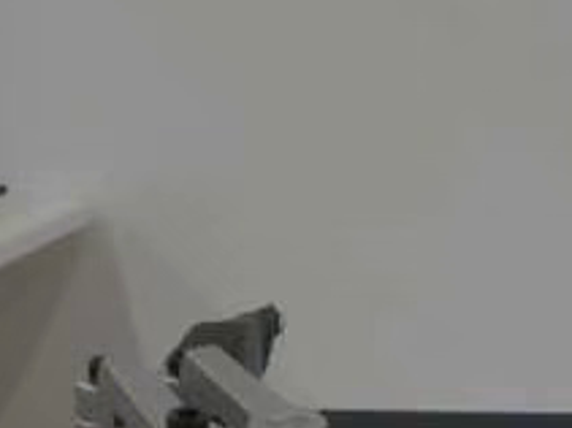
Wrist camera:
pixel (372, 375) camera depth = 71.1 cm.
pixel (150, 158) camera depth = 71.4 cm.
pixel (147, 358) camera depth = 75.3 cm.
pixel (337, 33) camera depth = 65.8 cm.
pixel (286, 228) camera depth = 70.0 cm.
pixel (269, 266) camera depth = 71.0 cm.
camera depth of pixel (416, 237) = 67.7 cm.
Euclidean distance pixel (150, 158) to pixel (416, 237) = 21.5 cm.
